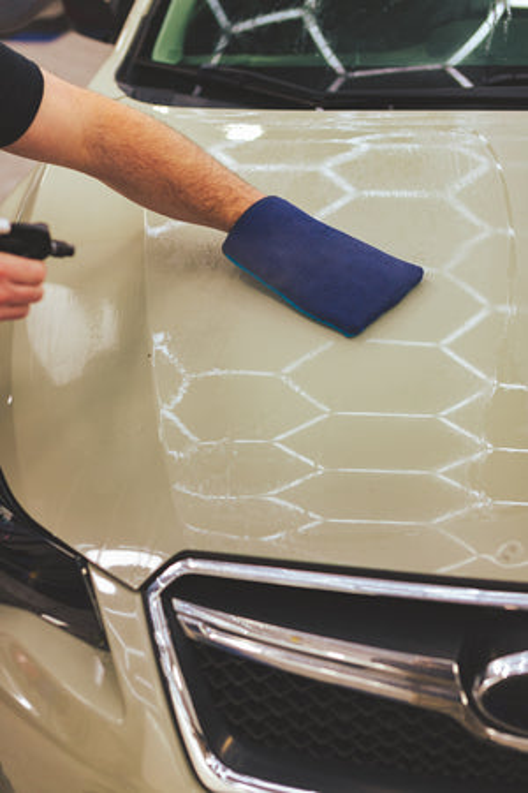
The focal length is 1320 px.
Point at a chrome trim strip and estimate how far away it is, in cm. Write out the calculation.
Position in the image: (328, 658)
Endpoints: (176, 615), (462, 693)
Apparent size = sqrt((462 - 176)^2 + (693 - 615)^2) = 296 px
Physical size: about 29.0 cm
Depth = focal length * physical size / apparent size = 1320 * 29.0 / 296 = 129.3 cm
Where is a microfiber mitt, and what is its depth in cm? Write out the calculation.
Position in the image: (317, 266)
Endpoints: (233, 228), (396, 302)
Apparent size = sqrt((396 - 233)^2 + (302 - 228)^2) = 179 px
Physical size: about 21.0 cm
Depth = focal length * physical size / apparent size = 1320 * 21.0 / 179 = 154.9 cm
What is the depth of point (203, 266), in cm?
157.2
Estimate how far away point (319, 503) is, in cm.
131.7
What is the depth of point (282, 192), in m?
1.641
